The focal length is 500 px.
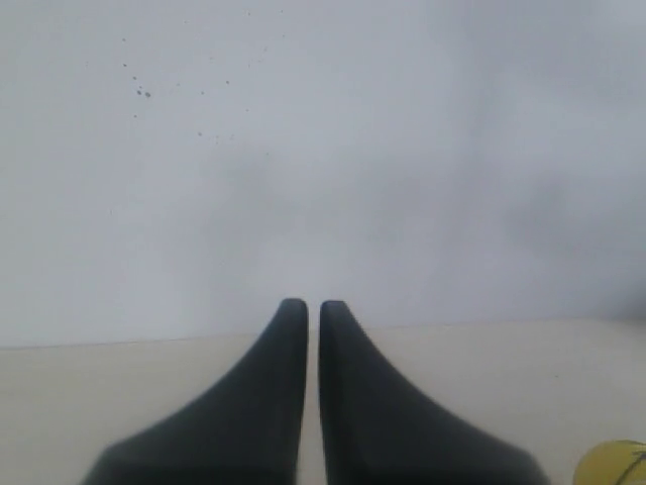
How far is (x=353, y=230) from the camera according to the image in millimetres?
684

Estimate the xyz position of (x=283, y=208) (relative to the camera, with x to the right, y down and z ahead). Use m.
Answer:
(-0.049, -0.015, 0.638)

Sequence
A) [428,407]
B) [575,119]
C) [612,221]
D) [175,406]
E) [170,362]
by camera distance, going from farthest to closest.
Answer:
[612,221], [575,119], [170,362], [175,406], [428,407]

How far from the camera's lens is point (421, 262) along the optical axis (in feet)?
2.429

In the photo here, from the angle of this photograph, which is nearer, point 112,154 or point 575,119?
point 112,154

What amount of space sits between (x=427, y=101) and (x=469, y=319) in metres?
0.399

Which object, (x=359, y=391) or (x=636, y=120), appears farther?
(x=636, y=120)

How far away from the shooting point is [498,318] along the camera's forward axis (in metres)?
0.867

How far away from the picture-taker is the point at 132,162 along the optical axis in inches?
22.04

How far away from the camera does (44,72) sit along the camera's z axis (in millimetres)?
505

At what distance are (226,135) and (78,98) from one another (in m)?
0.156

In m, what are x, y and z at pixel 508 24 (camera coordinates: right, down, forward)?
(0.230, -0.240, 0.618)

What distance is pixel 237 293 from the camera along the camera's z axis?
2.190 feet

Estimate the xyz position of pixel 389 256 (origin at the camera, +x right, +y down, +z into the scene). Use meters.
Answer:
(0.099, 0.052, 0.719)

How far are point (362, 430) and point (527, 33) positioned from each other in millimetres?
678

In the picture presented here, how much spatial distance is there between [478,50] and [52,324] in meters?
0.618

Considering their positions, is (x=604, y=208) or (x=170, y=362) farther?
(x=604, y=208)

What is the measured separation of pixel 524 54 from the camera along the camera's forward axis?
2.113 ft

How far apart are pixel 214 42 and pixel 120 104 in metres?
0.120

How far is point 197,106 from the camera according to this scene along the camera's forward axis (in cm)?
55.5

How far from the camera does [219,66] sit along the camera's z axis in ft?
1.785

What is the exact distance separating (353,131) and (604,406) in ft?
1.574

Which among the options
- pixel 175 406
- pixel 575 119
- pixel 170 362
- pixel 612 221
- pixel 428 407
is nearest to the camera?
pixel 428 407
